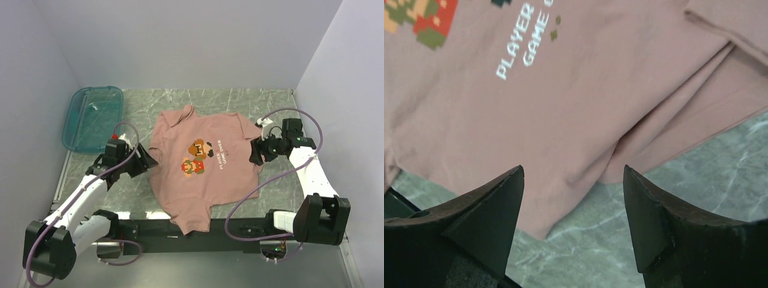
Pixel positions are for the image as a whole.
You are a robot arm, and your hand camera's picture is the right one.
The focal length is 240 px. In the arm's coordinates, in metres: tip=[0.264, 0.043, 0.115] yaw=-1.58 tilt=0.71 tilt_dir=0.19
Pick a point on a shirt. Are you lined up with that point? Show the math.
Shirt: at (564, 90)
Where the gripper would land if lowered vertically: (593, 142)
Error right in the picture ≈ -0.033 m
Error up in the picture ≈ 0.055 m
Picture right, in the arm's axes = (cos(yaw), sin(yaw)) = (cos(-1.58), sin(-1.58)) = (-0.009, -1.000)
Picture up, in the arm's axes = (-sin(yaw), cos(yaw)) = (1.000, -0.009)
Move = error right × picture right + error up × picture up = -0.033 × (-0.009, -1.000) + 0.055 × (1.000, -0.009) = (0.055, 0.033) m
Goal = tip + move = (0.264, 0.043) + (0.055, 0.033) = (0.319, 0.076) m
Distance to move = √(0.055² + 0.033²) = 0.064 m
Lined up (within 0.02 m)? 0.064 ≥ 0.02, so no
